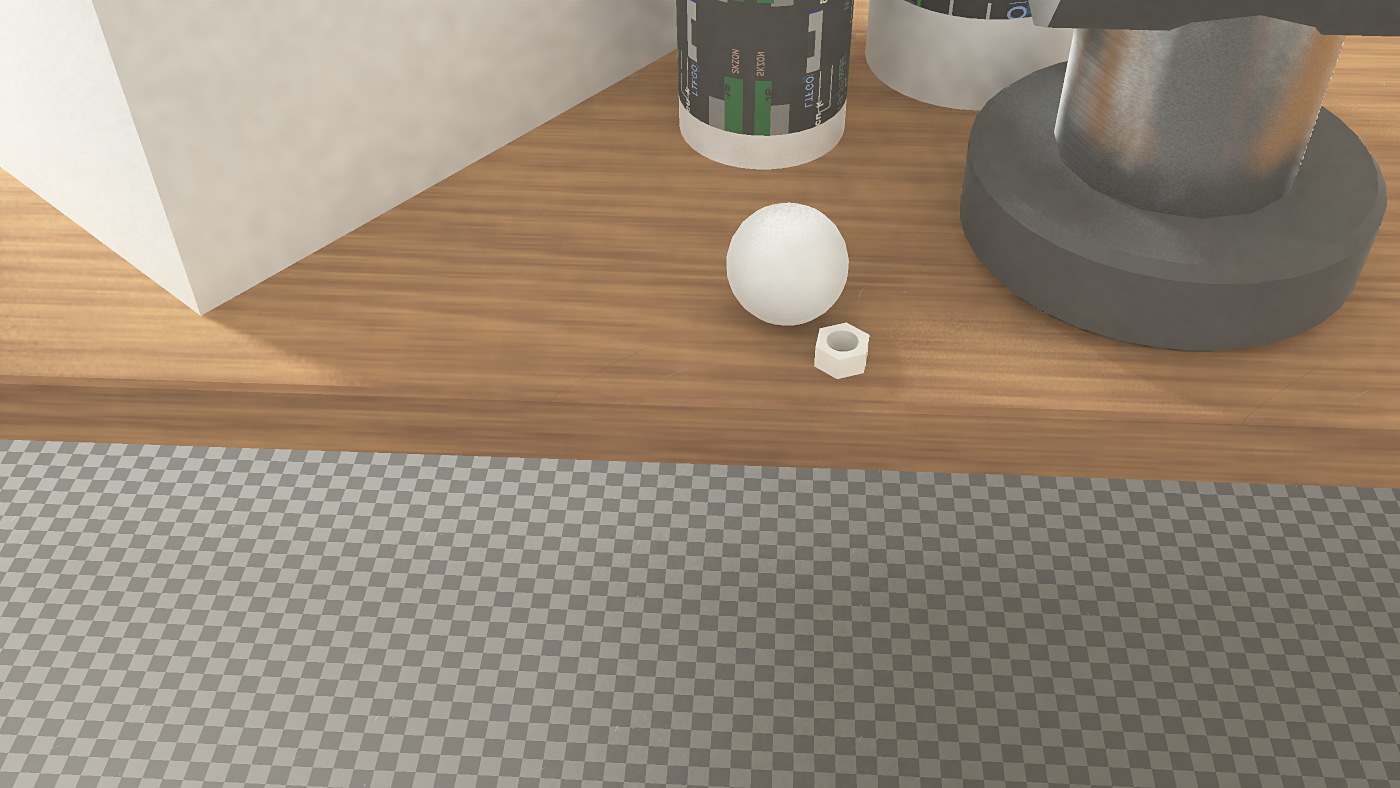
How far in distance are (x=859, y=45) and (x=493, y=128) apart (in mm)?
169

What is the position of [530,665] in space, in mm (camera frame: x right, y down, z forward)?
(-154, 246, 1212)

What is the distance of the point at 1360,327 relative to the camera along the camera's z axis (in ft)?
1.447

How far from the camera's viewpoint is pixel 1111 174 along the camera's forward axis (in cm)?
43.1

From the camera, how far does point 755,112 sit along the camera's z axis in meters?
0.495

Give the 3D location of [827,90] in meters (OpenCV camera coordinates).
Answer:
(0.048, -0.113, 0.499)

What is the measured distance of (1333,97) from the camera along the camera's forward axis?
546mm

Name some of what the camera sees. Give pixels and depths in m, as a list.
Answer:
- ball (787, 264): 0.417 m

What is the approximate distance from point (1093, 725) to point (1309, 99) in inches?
33.72

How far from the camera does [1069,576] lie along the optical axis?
1.280m

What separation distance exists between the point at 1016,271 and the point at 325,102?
238 millimetres

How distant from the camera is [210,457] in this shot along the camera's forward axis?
1408mm

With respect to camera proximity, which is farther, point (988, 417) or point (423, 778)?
point (423, 778)

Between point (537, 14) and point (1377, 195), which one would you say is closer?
point (1377, 195)

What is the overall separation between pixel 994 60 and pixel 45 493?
118.0 cm

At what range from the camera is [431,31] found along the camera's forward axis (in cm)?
47.2

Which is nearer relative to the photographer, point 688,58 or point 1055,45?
point 688,58

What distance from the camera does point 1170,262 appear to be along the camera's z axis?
411mm
